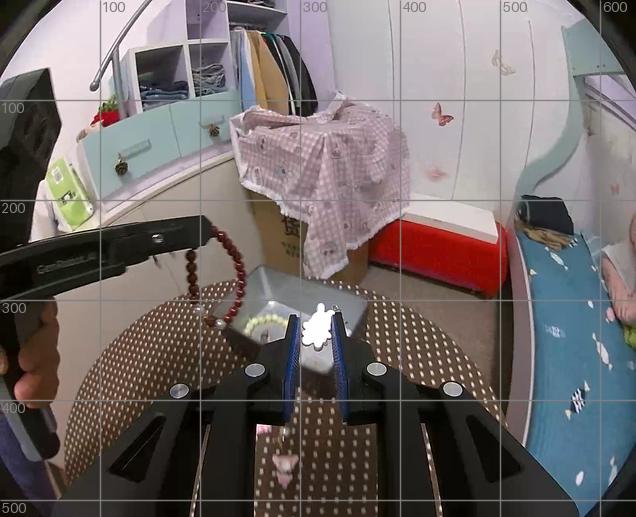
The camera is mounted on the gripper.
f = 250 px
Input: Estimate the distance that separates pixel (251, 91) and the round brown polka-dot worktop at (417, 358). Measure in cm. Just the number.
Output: 120.6
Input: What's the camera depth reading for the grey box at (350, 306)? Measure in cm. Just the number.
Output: 25.0
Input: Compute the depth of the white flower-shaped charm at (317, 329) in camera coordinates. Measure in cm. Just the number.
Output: 12.5
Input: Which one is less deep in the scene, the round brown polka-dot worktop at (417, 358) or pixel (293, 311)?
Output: round brown polka-dot worktop at (417, 358)
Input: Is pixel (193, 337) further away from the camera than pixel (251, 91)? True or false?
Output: false
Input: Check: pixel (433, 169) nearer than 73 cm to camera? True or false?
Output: false
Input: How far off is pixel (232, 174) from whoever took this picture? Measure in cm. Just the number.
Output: 97.8
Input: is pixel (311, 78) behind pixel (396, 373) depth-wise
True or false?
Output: true
